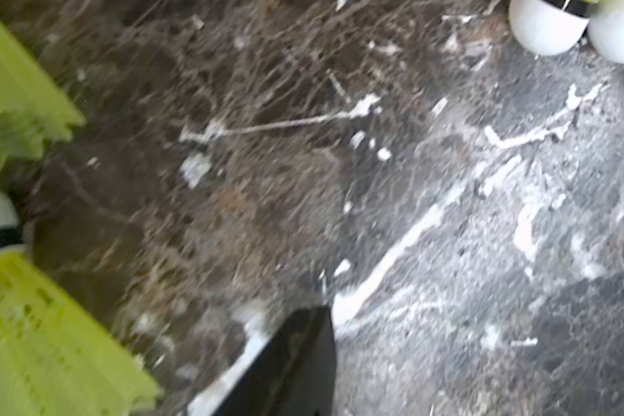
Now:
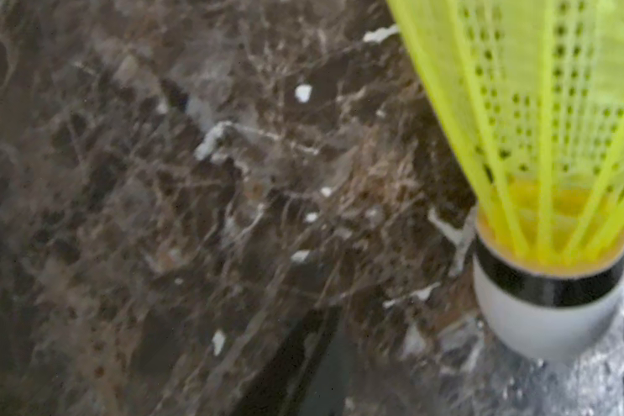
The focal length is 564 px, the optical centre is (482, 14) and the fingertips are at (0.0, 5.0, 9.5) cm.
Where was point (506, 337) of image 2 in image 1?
[519, 37]
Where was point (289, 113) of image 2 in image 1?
out of view
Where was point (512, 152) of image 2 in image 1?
out of view
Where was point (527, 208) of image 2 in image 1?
out of view
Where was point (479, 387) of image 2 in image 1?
[478, 82]
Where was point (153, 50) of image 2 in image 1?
out of view
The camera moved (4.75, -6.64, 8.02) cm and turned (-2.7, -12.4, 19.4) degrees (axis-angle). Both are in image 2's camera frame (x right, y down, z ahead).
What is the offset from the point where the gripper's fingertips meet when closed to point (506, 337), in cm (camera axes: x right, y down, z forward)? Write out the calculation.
Match in image 1: (519, 37)
Lens distortion: small
With the camera's turn undone = (519, 37) rotated by (2.7, 12.4, -19.4) degrees = (644, -24)
Disparity in y = -24 - 337 = -361 px
Pixels from centre = -24 - 14 = -38 px
Depth = (focal length * move down - pixels from centre * move ahead) / disparity = (564 * (-6.64) - (-38) * 8.02) / (-361) = (-3744.96 - (-304.76)) / (-361) = -3440.2 / (-361) = 9.5 cm
Right of the camera: about 0.4 cm
Down from the camera: about 5.1 cm
From the fingertips = (right, down, depth) - fingertips = (0.4, 5.1, 9.5) - (0.0, 5.0, 9.5) = (0.4, 0.1, 0.0) cm
Between the fingers? yes
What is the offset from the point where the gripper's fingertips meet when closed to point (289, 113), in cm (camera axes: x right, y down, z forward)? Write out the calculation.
Match in image 1: out of view, so can't triangulate
Estimated depth: about 11.3 cm
Right of the camera: about -3.9 cm
Down from the camera: about 1.8 cm
From the fingertips = (right, down, depth) - fingertips = (-3.9, 1.8, 11.3) - (0.0, 5.0, 9.5) = (-3.9, -3.2, 1.8) cm
Between the fingers? no
